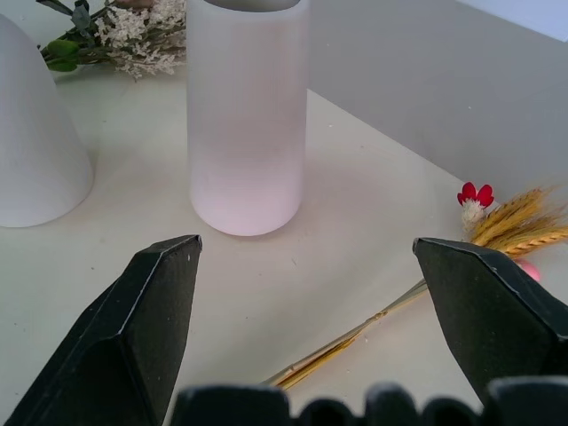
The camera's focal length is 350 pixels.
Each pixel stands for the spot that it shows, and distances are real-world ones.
What distance is there between the spot at (111, 23) and the spot at (519, 370)? Round it. -> about 38 cm
I'd like to know which is nearer the camera: the spot at (34, 146) or the spot at (38, 226). -> the spot at (34, 146)
Is the spot at (111, 23) further away from the camera than the spot at (231, 163)? (yes/no) -> yes
Depth of the spot at (261, 20) from the viewer? Round it. -> about 15 cm
